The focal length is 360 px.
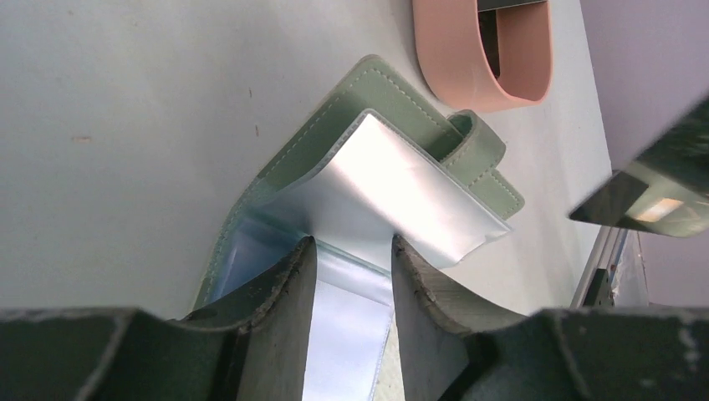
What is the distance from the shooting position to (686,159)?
9.7 centimetres

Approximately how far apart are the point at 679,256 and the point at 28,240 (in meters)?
0.797

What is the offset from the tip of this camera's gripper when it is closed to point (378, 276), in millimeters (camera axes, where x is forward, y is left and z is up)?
(18, -12, -17)

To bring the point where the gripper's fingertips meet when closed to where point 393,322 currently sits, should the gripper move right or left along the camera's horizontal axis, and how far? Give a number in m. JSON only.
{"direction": "right", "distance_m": 0.021}

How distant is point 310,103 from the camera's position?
0.528 feet

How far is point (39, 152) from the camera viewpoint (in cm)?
9.9

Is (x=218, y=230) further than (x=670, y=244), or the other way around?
(x=670, y=244)

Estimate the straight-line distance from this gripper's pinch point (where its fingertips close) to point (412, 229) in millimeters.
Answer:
26

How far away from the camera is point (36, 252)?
98 millimetres

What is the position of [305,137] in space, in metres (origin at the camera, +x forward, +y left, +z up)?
(0.116, 0.016, 0.021)

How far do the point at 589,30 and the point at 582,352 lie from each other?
603 mm

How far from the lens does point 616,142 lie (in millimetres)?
551

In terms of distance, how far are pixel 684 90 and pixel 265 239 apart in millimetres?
592

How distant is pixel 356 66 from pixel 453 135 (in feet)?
0.139

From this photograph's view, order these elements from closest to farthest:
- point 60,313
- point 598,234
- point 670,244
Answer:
point 60,313
point 598,234
point 670,244

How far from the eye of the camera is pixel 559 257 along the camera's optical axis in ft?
1.193

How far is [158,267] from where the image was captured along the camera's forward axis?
11.8 cm

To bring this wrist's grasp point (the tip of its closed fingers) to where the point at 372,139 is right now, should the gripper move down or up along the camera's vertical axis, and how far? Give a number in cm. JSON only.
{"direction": "up", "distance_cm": 3.7}

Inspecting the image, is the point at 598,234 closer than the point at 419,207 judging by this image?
No

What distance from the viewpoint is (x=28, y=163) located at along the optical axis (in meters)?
0.098

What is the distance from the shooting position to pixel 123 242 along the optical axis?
0.112 metres

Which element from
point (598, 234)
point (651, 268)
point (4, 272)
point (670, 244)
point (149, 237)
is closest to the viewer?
point (4, 272)

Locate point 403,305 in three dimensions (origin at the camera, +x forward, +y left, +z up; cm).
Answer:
(10.3, -1.4, -3.0)

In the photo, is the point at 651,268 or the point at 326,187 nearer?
the point at 326,187

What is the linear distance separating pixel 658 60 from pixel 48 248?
63.6cm

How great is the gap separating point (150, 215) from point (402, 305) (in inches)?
3.37

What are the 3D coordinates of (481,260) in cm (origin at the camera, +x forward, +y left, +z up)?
(25.8, -9.0, -4.2)
